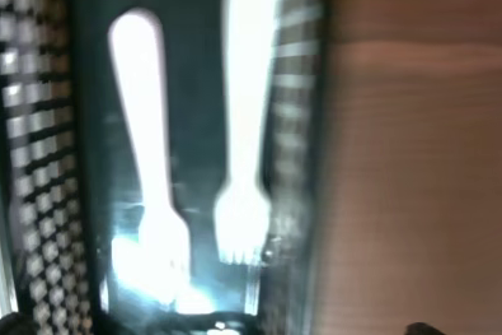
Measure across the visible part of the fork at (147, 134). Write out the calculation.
Physical size ≈ 17.1 cm
Edge pixels: (134, 9), (167, 305)
Size in pixels = √((167 − 134)² + (305 − 9)²) = 298 px
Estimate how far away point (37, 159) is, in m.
0.18
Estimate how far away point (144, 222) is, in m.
0.24
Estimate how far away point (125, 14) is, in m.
0.21
